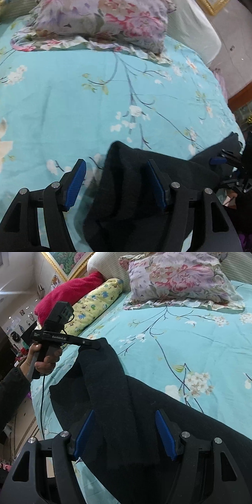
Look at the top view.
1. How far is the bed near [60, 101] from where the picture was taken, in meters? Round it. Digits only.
0.14
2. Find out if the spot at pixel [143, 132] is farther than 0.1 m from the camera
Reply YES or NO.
YES
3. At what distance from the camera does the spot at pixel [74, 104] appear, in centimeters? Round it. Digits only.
15
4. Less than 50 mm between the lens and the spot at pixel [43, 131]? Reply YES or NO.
NO
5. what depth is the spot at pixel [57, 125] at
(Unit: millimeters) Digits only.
130
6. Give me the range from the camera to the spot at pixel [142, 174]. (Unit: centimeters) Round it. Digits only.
12
